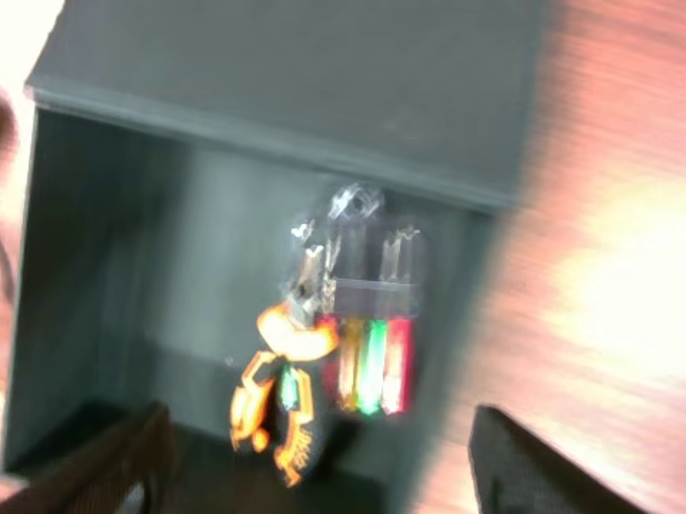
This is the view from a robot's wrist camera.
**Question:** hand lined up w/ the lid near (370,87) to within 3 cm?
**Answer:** No

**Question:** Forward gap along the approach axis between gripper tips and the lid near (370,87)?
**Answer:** 12.7 cm

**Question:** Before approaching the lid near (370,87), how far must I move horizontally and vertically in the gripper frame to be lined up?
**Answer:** 1.9 cm to the right, 5.5 cm up

